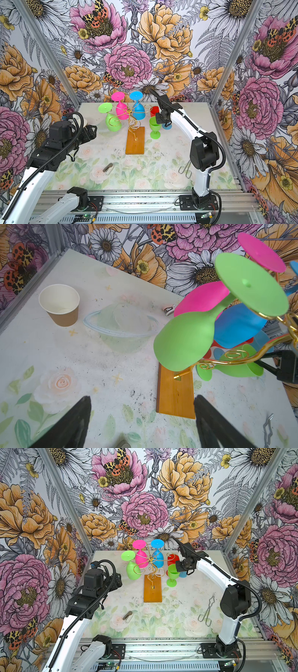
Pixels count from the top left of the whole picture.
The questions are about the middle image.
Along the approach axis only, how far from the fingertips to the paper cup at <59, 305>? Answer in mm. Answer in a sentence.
For the fingertips to be even with the paper cup at <59, 305>, the arm must advance 302 mm.
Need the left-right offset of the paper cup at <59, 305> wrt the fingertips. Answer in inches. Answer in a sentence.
The lateral move that lines the hand up with the paper cup at <59, 305> is 9.4 in left.
